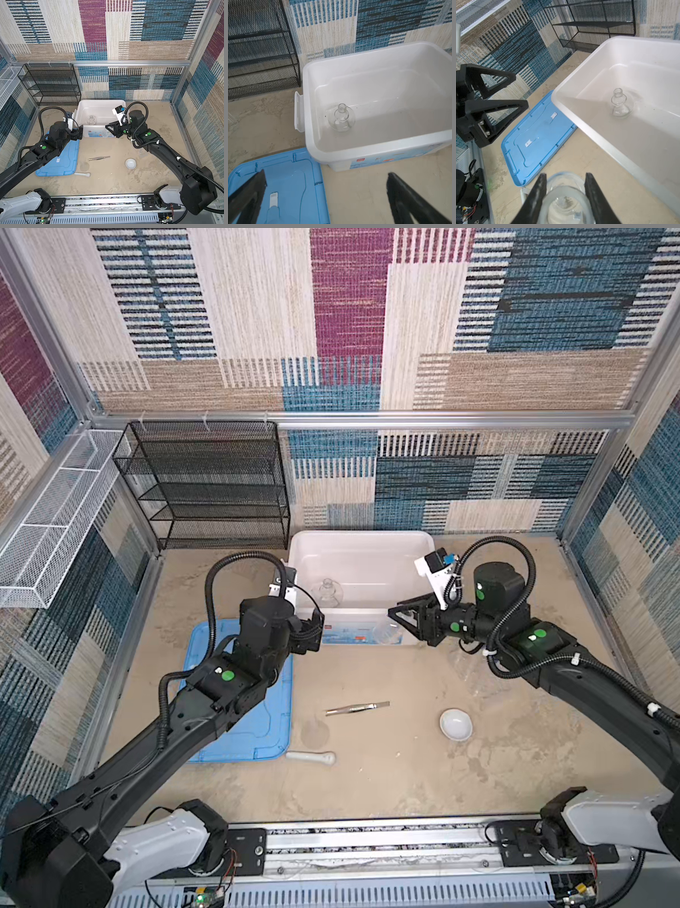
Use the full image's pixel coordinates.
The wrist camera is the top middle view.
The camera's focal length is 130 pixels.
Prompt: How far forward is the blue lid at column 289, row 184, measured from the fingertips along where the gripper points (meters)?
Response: 0.138 meters in the pointing direction.

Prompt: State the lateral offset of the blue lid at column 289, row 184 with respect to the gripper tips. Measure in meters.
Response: Just about 0.087 meters left.

